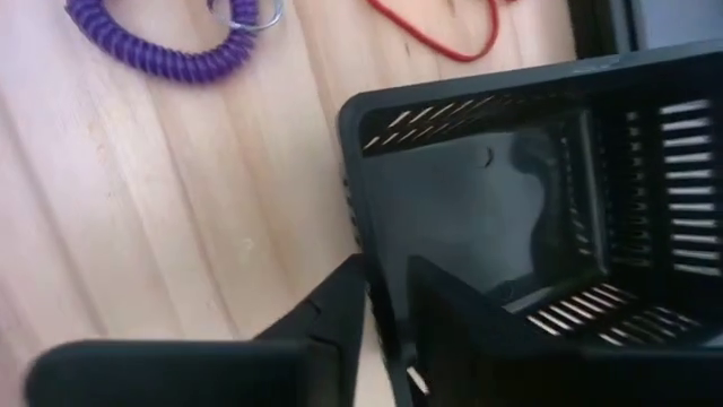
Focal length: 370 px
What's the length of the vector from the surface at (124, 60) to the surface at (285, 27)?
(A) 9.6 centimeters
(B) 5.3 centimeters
(B) 5.3 centimeters
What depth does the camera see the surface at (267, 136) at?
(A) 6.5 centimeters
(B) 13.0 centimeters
(B) 13.0 centimeters
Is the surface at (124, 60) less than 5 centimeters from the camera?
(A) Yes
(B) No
(B) No
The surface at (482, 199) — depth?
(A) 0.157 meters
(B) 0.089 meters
(A) 0.157 meters
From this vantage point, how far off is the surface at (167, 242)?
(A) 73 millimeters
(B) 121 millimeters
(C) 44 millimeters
(B) 121 millimeters
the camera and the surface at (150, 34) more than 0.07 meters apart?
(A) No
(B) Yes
(B) Yes
